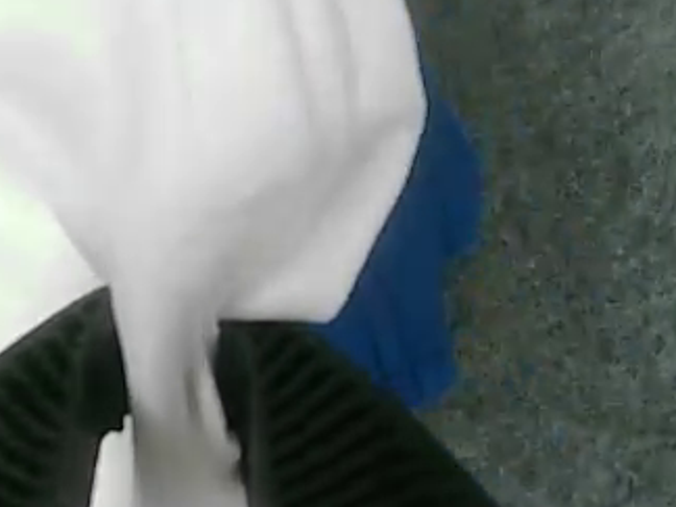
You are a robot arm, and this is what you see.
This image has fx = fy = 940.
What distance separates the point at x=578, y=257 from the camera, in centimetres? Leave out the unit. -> 23.1
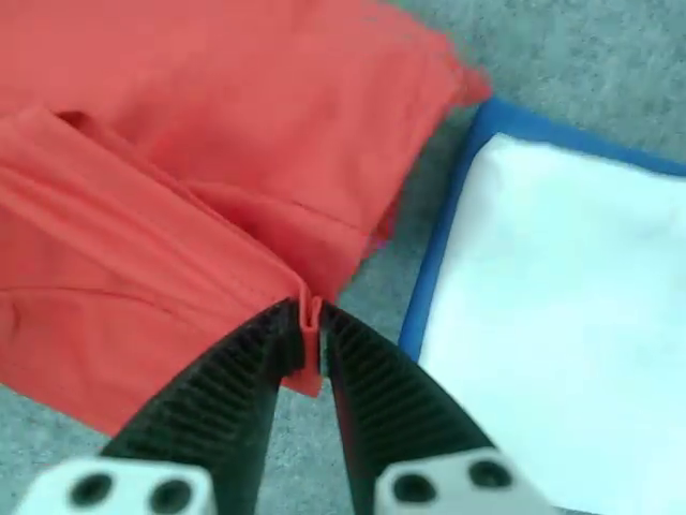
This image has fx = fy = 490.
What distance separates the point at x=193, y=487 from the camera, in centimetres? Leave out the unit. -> 7.2
